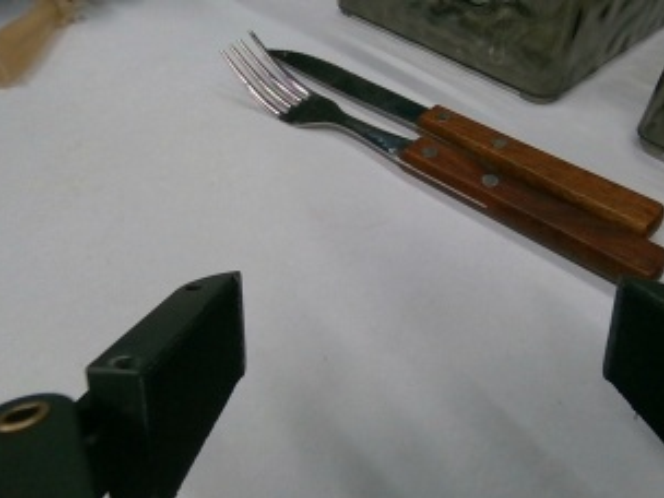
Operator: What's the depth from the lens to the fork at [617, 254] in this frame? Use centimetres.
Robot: Around 14.4 centimetres.
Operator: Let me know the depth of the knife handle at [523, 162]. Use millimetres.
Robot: 170 millimetres or so.
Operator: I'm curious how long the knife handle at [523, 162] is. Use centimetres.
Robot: Approximately 9.5 centimetres.
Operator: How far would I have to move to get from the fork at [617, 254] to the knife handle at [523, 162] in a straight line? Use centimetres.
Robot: Looks like 4.7 centimetres.
